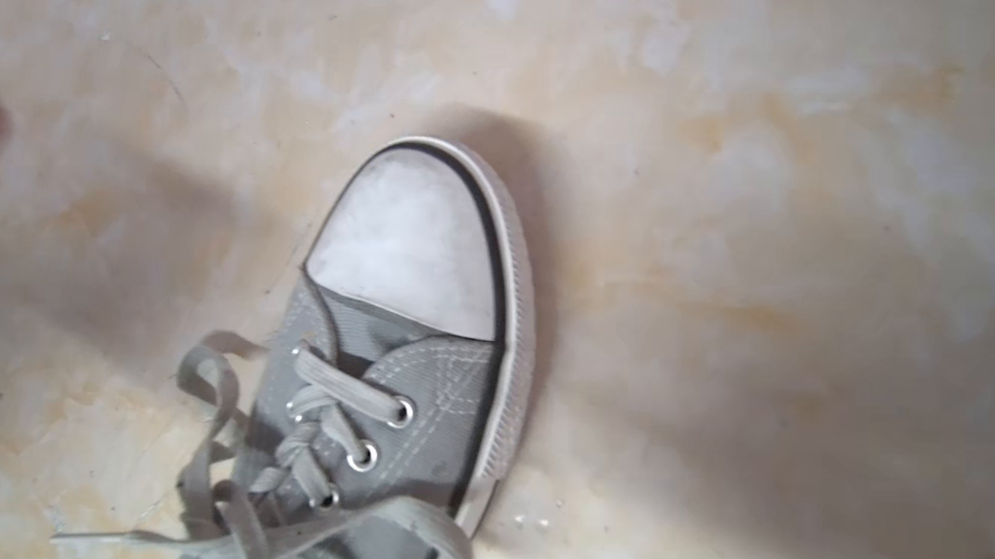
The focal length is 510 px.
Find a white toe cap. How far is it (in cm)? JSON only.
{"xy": [402, 246], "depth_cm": 15.6}
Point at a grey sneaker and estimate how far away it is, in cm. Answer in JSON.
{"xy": [387, 416], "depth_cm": 15.3}
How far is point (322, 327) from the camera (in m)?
0.16
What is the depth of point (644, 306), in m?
0.17
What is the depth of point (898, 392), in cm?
13.9
